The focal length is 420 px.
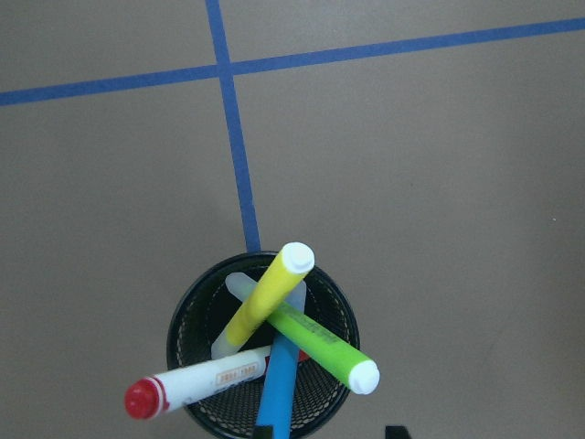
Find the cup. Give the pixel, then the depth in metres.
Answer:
(187, 341), 0.246 metres

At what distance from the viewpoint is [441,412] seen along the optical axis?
29.1 centimetres

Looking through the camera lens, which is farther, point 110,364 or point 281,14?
point 281,14

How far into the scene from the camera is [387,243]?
0.978 ft

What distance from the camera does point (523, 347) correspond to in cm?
29.9

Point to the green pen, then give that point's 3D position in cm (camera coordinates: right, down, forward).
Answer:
(322, 347), at (1.4, 6.0, 19.5)

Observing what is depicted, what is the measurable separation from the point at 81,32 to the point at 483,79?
294 millimetres

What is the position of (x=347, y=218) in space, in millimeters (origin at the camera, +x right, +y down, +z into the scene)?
(39, 0, 297)

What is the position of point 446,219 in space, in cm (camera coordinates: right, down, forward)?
(11.1, 0.1, 30.4)

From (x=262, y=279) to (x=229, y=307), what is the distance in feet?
0.29

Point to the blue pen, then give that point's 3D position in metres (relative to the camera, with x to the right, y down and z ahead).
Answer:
(279, 389), at (-0.006, 0.080, 0.196)

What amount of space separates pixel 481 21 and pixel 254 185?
21.5 centimetres

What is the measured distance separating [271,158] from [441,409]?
0.21 meters

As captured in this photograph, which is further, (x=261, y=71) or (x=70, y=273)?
(x=261, y=71)

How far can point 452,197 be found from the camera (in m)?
0.30

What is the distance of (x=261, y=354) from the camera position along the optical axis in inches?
9.12

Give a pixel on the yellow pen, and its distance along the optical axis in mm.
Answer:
(267, 294), 207 mm

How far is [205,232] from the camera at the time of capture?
28.7cm

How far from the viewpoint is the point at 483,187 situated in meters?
0.31

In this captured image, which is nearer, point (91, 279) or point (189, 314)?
point (189, 314)

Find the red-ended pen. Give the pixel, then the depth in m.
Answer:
(196, 385), 0.191 m

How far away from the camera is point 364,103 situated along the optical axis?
307 millimetres
